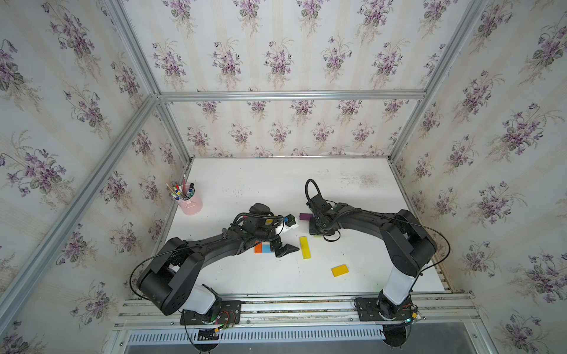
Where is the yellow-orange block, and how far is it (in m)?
(340, 270), 0.839 m
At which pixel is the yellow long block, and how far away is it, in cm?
(306, 251), 88.4 cm
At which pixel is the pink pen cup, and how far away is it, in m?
(192, 206), 0.948 m
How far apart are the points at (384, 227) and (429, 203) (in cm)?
66.8
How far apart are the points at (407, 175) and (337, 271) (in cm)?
68.5
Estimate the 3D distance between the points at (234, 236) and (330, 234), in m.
0.400
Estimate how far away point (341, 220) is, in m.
0.650
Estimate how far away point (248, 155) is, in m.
1.260
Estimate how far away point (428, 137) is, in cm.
100.7
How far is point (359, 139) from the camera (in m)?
1.215
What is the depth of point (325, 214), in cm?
70.6
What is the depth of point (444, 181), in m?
0.912
